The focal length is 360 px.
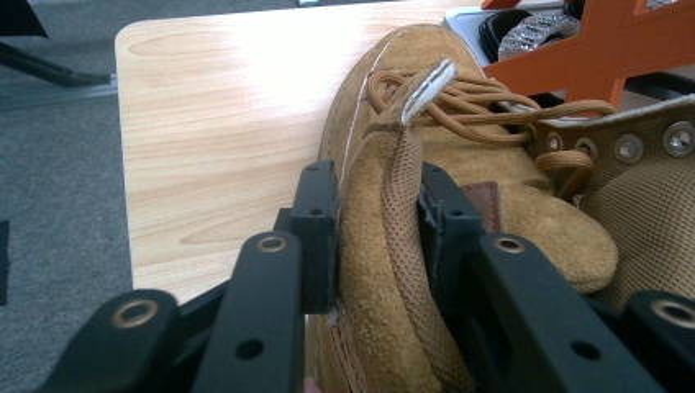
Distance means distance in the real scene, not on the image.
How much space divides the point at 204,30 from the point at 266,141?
12.5 centimetres

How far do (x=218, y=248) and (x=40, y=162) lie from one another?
944 mm

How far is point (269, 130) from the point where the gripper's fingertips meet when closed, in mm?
162

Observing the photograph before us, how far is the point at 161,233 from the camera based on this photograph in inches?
8.10

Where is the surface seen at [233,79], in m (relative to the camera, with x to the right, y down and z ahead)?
(-0.087, -0.089, 0.270)

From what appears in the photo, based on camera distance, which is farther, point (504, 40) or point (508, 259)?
point (504, 40)

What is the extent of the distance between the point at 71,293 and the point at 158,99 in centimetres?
71.2

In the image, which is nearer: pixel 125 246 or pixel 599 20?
pixel 599 20

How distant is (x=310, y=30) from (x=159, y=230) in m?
0.21

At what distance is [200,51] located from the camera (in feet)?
0.92

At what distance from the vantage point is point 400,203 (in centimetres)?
9.1

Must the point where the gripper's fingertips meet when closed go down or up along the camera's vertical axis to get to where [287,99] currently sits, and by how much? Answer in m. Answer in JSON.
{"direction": "up", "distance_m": 0.069}

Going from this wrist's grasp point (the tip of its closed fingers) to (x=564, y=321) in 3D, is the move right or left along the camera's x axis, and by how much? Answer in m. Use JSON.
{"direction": "right", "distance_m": 0.030}

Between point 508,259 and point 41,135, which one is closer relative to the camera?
point 508,259

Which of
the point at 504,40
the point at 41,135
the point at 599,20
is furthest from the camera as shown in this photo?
the point at 41,135

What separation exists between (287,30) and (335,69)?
60 mm

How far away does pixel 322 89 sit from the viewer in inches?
10.97

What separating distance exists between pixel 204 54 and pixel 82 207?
2.483ft

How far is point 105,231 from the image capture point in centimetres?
80.6

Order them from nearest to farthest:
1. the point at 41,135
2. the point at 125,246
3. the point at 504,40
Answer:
the point at 504,40
the point at 125,246
the point at 41,135

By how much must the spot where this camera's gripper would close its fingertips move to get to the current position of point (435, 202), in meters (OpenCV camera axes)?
(0.017, 0.006, -0.020)

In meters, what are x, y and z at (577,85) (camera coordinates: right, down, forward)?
(0.146, -0.070, 0.223)

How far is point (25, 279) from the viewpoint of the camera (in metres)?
0.74

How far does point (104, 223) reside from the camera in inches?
32.08

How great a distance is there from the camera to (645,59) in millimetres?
188

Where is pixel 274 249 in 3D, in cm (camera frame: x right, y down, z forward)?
(-1.5, 1.1, 7.5)

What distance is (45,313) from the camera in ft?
2.34
